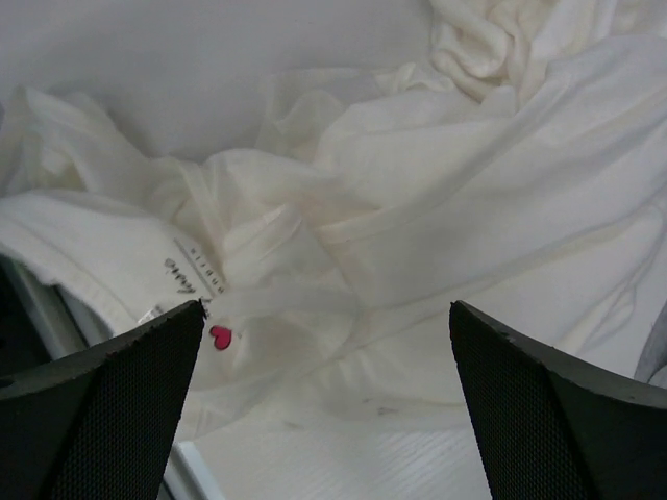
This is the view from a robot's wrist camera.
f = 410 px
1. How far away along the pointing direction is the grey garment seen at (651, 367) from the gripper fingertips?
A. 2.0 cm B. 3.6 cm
A
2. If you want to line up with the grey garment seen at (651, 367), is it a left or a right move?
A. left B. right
B
